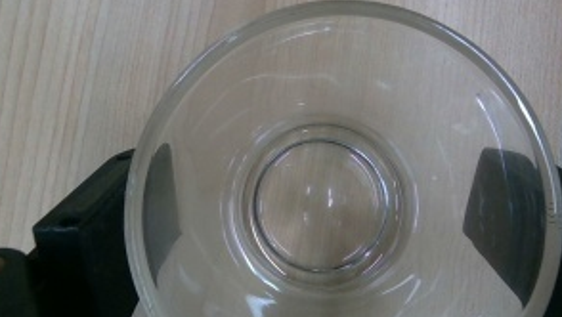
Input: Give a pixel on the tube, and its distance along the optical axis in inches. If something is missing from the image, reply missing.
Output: missing
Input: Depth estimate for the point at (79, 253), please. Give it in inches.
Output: About 2.6 inches.
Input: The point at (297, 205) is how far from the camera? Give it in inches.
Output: About 5.7 inches.
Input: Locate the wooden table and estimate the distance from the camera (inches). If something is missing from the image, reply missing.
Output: (71, 50), 6.6 inches
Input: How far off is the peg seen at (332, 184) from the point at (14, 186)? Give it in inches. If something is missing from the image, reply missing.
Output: missing
